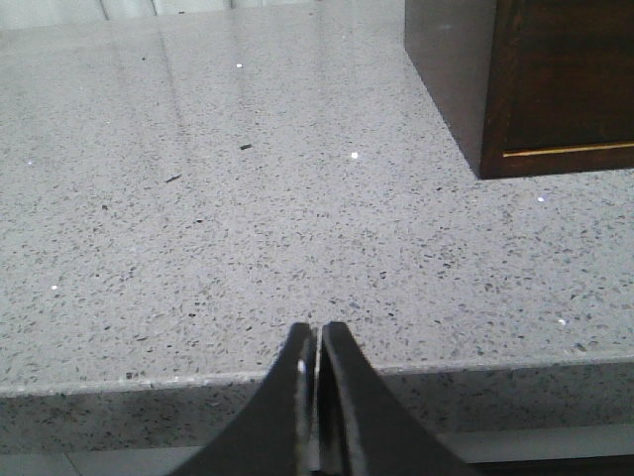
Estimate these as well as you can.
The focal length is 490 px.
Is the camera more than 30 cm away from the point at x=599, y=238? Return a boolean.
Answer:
false
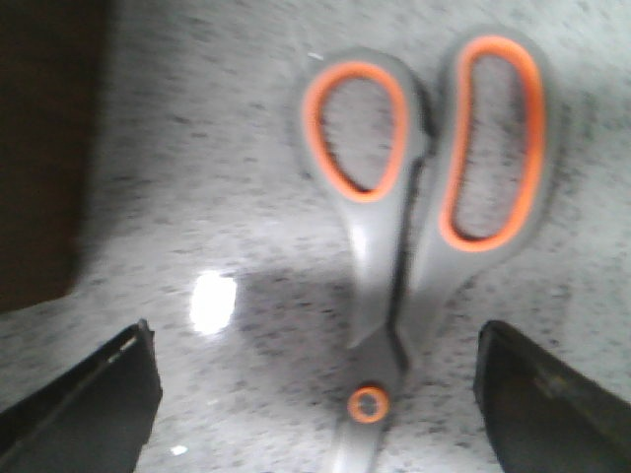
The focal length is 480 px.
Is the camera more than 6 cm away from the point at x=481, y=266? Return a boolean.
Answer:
true
